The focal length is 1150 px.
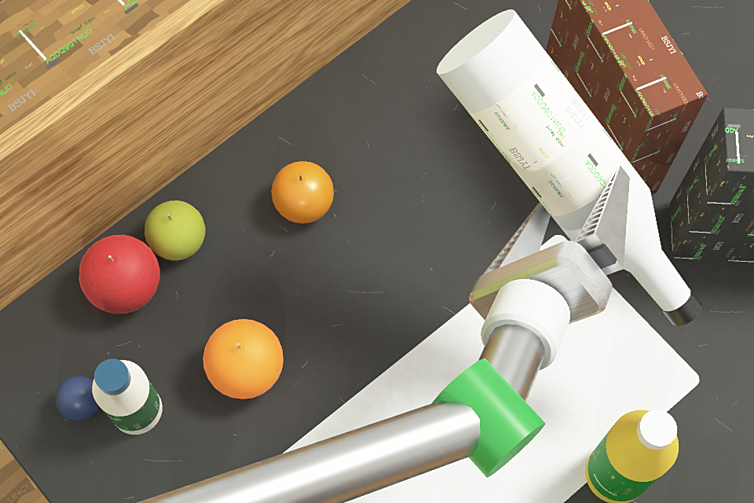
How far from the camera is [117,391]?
40.14 inches

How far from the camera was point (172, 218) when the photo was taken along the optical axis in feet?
3.764

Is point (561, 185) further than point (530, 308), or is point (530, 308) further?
point (561, 185)

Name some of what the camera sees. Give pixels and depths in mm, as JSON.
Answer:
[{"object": "ball", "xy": [76, 398], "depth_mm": 1091}]

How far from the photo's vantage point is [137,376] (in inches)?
41.18

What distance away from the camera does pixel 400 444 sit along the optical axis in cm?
70.7

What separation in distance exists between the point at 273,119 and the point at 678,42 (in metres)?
0.462

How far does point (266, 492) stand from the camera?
66.6 centimetres

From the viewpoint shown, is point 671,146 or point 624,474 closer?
point 624,474

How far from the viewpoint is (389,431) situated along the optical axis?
2.330 ft

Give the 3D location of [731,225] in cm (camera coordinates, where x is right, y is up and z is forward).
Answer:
(34.2, 2.5, 111.0)

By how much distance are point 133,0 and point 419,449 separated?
5.985 ft

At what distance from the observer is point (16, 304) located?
1.171 meters

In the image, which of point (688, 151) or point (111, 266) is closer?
point (111, 266)

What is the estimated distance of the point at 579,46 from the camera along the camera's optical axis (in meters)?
1.112

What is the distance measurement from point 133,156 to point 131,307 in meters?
0.149

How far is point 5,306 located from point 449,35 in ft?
1.842

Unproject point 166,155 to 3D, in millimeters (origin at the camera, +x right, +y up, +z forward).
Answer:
(-215, 98, 1176)
